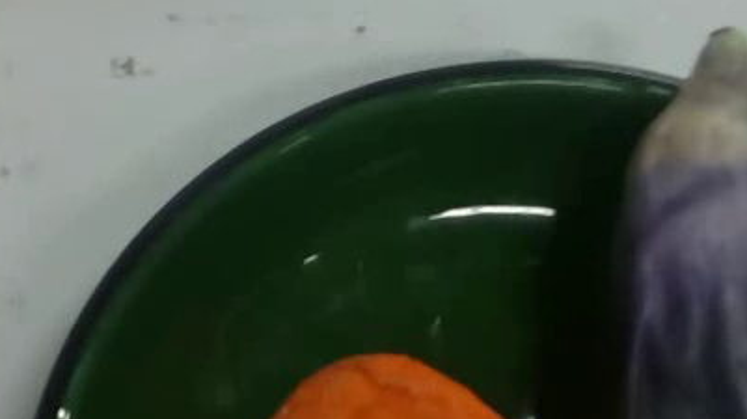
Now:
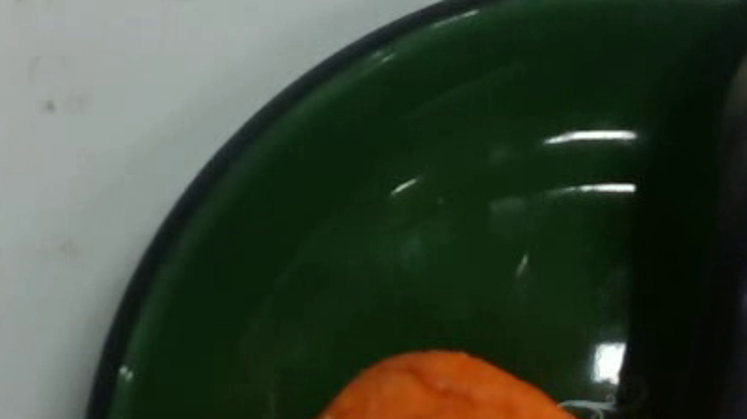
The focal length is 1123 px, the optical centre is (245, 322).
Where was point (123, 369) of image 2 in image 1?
[61, 412]
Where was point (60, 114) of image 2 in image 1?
[13, 178]
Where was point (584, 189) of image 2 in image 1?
[491, 257]
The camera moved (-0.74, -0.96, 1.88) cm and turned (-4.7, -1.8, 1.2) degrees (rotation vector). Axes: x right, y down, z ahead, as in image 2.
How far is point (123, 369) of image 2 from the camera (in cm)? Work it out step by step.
Same point in image 1: (61, 412)
Lens distortion: small
With the camera's turn undone = (61, 412) rotated by (4.7, 1.8, -1.2) degrees = (99, 323)
Parallax in y = 323 − 369 = -46 px
Pixels from centre = 323 − 322 = 1 px
Depth = (focal length × move down − pixels from centre × move ahead) ÷ parallax = (1123 × (-0.96) − 1 × 1.88) ÷ (-46) = (-1078.08 − 1.88) ÷ (-46) = -1079.96 ÷ (-46) = 23.5 cm
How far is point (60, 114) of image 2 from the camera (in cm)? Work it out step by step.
Same point in image 1: (13, 178)
Lens distortion: small
With the camera's turn undone = (13, 178) rotated by (4.7, 1.8, -1.2) degrees = (43, 89)
Parallax in y = 89 − 114 = -25 px
Pixels from centre = 89 − 322 = -233 px
Depth = (focal length × move down − pixels from centre × move ahead) ÷ parallax = (1123 × (-0.96) − (-233) × 1.88) ÷ (-25) = (-1078.08 − (-438.04)) ÷ (-25) = -640.04 ÷ (-25) = 25.6 cm
